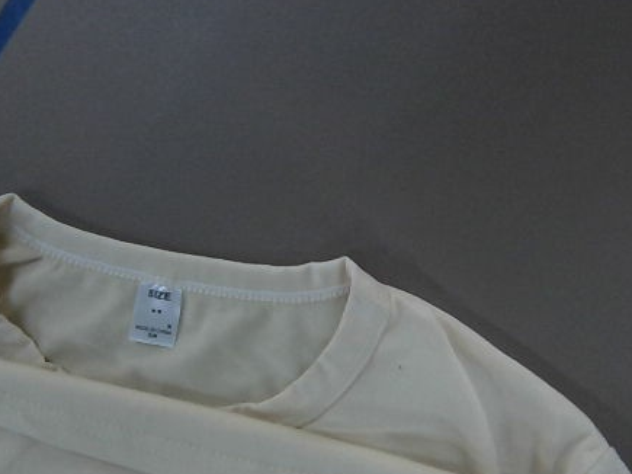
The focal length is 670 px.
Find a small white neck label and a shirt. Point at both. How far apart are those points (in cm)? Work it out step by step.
Small white neck label: at (157, 307), depth ≈ 29.6 cm
Shirt: at (128, 426), depth ≈ 29.3 cm
Gap across the image ≈ 5.3 cm
Depth gap = 29.6 - 29.3 = 0.3 cm
Distance = √(gap across the image² + depth gap²) = √(5.3² + 0.3²) = 5.3 cm
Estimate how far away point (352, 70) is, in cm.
28.3
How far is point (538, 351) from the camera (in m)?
0.287
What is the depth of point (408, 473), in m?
0.280
